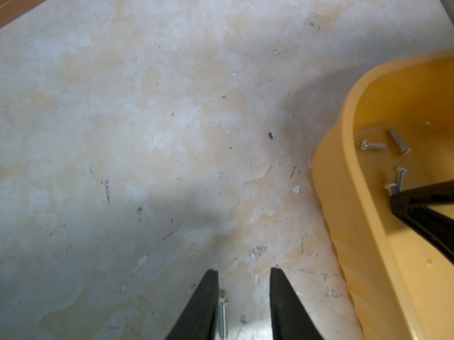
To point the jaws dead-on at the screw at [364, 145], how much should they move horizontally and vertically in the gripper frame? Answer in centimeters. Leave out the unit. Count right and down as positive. [9.4, -3.2]
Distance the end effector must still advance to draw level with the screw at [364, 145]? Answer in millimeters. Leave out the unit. 88
